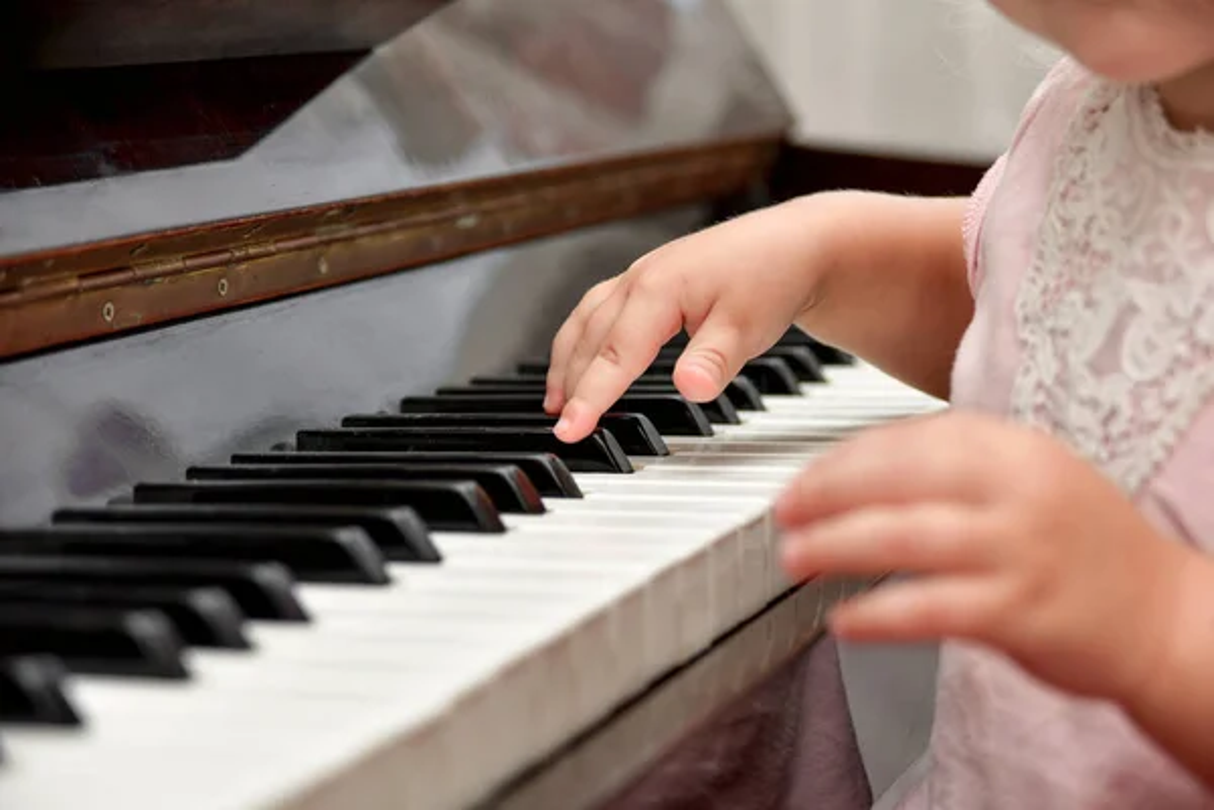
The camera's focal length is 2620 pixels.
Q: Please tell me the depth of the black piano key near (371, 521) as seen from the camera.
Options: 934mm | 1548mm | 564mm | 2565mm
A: 564mm
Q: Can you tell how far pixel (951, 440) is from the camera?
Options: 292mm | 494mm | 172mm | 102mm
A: 494mm
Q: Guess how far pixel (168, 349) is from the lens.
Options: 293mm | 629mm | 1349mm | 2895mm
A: 629mm
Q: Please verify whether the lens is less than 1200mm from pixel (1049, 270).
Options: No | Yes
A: Yes
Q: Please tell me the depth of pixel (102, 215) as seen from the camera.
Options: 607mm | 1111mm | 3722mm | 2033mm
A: 607mm
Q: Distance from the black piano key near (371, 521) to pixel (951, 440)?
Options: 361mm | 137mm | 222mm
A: 137mm
